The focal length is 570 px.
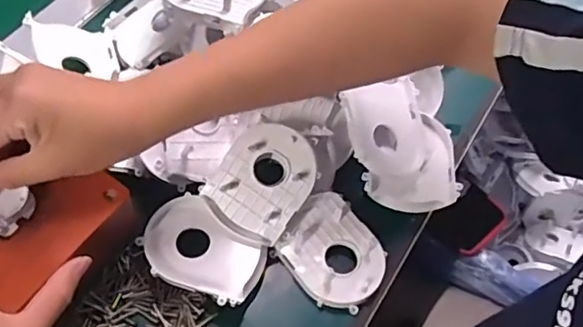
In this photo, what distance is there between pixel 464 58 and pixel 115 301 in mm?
278

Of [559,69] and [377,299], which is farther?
[377,299]

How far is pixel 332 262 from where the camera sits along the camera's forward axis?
417 mm

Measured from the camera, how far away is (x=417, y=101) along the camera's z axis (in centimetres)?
46.3

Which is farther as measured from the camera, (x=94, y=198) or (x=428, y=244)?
(x=428, y=244)

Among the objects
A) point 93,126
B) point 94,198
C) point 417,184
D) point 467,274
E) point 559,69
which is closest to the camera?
point 559,69

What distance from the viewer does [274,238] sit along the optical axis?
40.5cm

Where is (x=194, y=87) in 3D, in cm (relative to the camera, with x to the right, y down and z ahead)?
(-5.7, -4.4, 33.6)

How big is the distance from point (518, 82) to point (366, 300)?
18.6 cm

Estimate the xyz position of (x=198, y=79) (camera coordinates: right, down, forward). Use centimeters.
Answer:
(-5.4, -4.9, 33.5)

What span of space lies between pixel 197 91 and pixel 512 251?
0.596 m

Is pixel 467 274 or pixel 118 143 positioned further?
pixel 467 274

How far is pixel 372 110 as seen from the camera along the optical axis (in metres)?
0.442

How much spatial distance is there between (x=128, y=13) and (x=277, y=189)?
22.6cm

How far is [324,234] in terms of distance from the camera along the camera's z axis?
0.420 metres

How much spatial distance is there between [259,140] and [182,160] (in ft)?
0.202

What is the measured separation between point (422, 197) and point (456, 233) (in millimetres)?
201

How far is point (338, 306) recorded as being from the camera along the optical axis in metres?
0.401

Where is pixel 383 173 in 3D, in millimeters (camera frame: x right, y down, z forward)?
(69, 8, 427)

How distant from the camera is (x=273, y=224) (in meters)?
0.404

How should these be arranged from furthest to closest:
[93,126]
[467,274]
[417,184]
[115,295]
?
[467,274], [417,184], [115,295], [93,126]

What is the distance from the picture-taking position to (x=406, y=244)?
0.423 metres

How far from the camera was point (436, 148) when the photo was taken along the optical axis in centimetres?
45.5
